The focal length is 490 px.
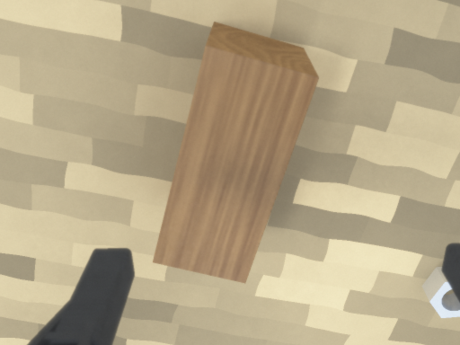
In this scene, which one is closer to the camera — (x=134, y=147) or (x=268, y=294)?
(x=134, y=147)

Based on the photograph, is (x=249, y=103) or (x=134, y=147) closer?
(x=249, y=103)

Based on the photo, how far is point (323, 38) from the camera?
0.713 feet

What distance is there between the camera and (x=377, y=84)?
226 mm

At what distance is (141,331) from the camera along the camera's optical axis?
29.7 centimetres

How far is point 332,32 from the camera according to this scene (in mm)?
216

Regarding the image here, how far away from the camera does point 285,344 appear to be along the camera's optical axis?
11.78 inches

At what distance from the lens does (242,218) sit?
0.654ft

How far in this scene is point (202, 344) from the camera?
0.986 feet

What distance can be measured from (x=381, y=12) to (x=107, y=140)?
142mm

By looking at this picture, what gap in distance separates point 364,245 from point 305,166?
0.060 meters

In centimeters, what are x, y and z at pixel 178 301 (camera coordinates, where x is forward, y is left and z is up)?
(28.6, 3.0, -7.6)

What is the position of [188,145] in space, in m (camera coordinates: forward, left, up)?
(0.186, 0.016, 0.010)

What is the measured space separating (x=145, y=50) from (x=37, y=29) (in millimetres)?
48

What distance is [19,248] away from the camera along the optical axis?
10.70 inches

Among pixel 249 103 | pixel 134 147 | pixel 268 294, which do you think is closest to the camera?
pixel 249 103

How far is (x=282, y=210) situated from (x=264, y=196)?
65mm
